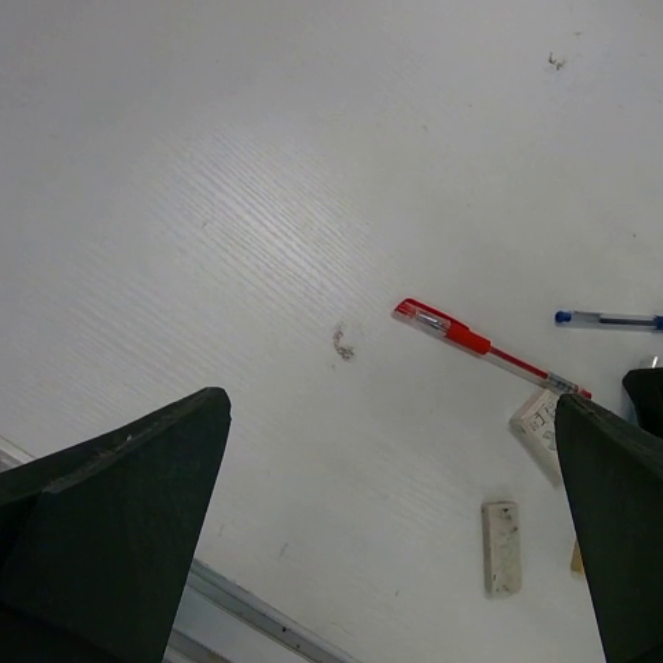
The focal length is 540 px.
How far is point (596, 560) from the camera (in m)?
0.117
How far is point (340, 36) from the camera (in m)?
0.349
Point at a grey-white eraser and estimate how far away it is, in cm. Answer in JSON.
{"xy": [502, 546], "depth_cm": 32.8}
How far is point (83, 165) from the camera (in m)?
0.290
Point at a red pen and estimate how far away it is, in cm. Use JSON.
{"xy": [484, 346], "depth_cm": 34.4}
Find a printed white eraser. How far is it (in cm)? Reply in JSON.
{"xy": [539, 420], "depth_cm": 34.1}
